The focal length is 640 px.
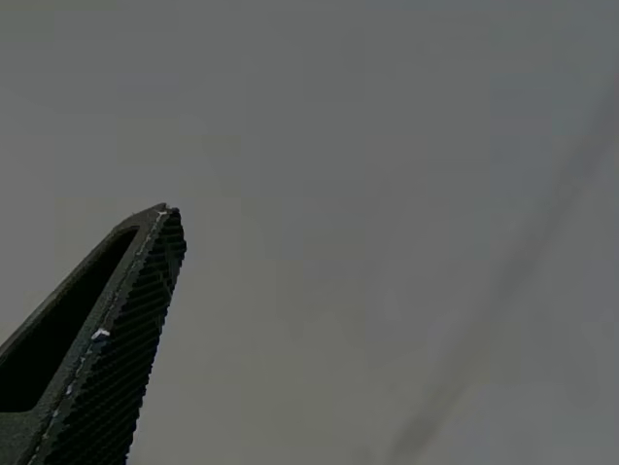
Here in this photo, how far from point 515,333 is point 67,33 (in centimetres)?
34.7

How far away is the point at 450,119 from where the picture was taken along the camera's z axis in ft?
1.21

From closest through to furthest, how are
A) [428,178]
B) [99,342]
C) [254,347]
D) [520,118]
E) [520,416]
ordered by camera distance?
[99,342] → [520,118] → [428,178] → [520,416] → [254,347]

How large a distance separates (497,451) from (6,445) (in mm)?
433

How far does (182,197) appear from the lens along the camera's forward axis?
44.3 centimetres

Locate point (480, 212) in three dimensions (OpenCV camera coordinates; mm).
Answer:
(106, -12, 383)

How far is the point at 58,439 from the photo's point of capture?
0.08m

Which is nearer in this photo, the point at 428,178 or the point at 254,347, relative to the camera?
the point at 428,178

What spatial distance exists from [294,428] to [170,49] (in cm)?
29.2

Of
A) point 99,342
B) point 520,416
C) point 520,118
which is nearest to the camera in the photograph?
point 99,342

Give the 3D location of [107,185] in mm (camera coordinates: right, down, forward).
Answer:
(-139, -32, 456)

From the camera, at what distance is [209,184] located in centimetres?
43.2

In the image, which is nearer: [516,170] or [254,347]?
[516,170]

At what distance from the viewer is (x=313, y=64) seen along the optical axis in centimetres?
38.0

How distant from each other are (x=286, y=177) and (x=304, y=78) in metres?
0.07

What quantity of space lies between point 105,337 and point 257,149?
0.33 metres

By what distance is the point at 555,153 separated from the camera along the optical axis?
1.168 ft

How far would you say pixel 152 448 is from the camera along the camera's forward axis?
0.55m

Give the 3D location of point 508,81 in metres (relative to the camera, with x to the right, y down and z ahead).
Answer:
(0.112, -0.085, 0.349)

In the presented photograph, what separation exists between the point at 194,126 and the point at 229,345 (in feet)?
0.55

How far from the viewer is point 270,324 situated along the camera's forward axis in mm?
463

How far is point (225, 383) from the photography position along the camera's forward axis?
19.61 inches

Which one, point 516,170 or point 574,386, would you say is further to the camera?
point 574,386
